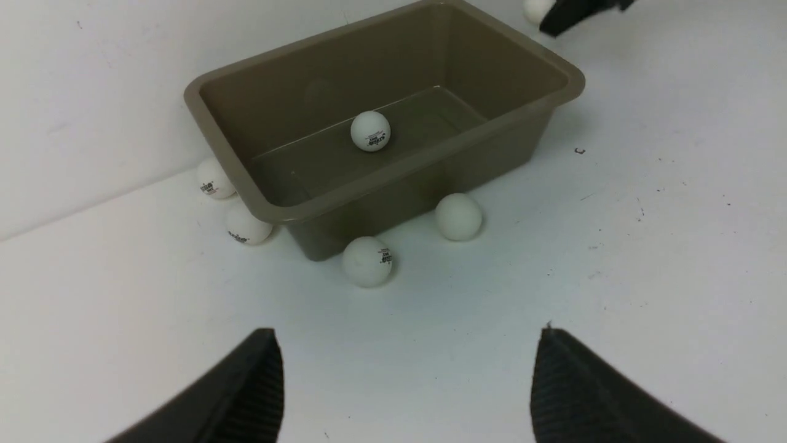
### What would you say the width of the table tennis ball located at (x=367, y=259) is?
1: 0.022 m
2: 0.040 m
2: 0.040 m

